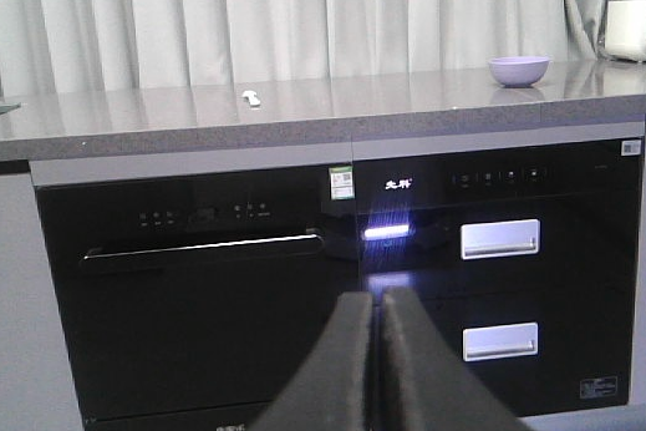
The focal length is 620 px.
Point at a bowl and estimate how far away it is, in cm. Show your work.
Position in the image: (514, 71)
Edge pixels: (491, 71), (544, 71)
Apparent size = 544 - 491 = 53 px
True size ≈ 11.4 cm
Depth = focal length · true size / apparent size = 620 · 11.4 / 53 = 133.4 cm
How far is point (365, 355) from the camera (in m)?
0.09
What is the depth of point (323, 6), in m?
1.73
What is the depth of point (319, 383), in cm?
8.3
